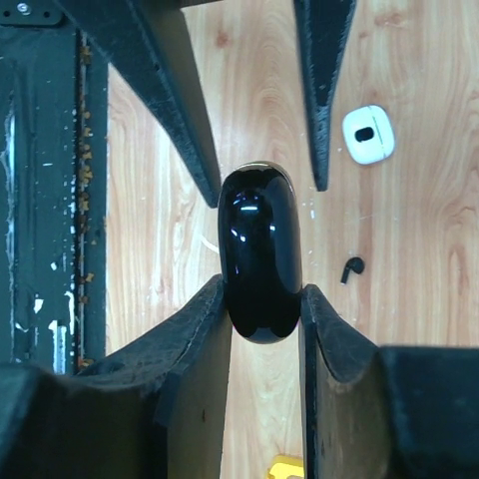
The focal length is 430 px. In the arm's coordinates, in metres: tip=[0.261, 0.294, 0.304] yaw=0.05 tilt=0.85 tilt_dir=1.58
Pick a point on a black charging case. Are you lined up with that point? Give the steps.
Black charging case: pixel (260, 235)
Going straight down, the gripper lands at: (266, 288)
Gap right in the image ≈ 0.000 m
Gap up in the image ≈ 0.019 m
Image right, in the arm's axes = (cos(yaw), sin(yaw)) = (cos(0.05), sin(0.05)) = (0.999, 0.050)
Image up, in the arm's axes = (-sin(yaw), cos(yaw)) = (-0.050, 0.999)
Move = gap right · image right + gap up · image up = 0.000 · (0.999, 0.050) + 0.019 · (-0.050, 0.999) = (-0.001, 0.019) m
Goal = tip + move = (0.261, 0.294) + (-0.001, 0.019) = (0.260, 0.313) m
Distance to move = √((-0.001)² + 0.019²) = 0.019 m
Lined up (within 0.02 m)? 0.019 < 0.02, so yes
